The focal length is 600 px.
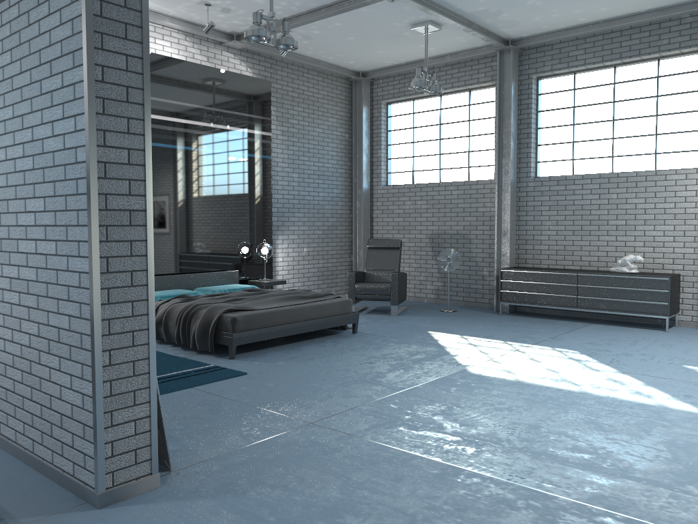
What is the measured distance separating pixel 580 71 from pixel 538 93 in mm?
651

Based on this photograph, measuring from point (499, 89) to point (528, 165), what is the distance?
47.2 inches

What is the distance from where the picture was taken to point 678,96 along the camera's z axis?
7.83 metres

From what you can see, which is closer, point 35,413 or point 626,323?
point 35,413

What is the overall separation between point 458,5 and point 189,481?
6.47m

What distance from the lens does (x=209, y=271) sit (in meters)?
8.47

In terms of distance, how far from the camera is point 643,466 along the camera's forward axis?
3.27m

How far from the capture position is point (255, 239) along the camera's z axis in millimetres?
9090

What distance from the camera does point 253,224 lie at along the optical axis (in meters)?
9.05

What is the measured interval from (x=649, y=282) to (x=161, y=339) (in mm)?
5943

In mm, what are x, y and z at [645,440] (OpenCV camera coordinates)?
(1798, 1080, 3661)

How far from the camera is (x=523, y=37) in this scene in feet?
28.5

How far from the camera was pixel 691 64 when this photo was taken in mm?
7716

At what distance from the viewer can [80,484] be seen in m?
2.89

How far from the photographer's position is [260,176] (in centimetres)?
911

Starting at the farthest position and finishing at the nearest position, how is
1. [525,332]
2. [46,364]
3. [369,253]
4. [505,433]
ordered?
1. [369,253]
2. [525,332]
3. [505,433]
4. [46,364]

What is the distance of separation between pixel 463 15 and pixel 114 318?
258 inches

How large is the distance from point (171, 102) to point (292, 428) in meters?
5.47

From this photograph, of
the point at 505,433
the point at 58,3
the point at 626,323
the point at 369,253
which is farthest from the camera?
the point at 369,253

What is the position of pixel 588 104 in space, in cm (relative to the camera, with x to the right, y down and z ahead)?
(340, -224, 858)

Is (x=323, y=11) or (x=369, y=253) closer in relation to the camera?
(x=323, y=11)

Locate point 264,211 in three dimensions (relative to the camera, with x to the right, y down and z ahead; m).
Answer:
(-1.28, -0.76, 9.20)
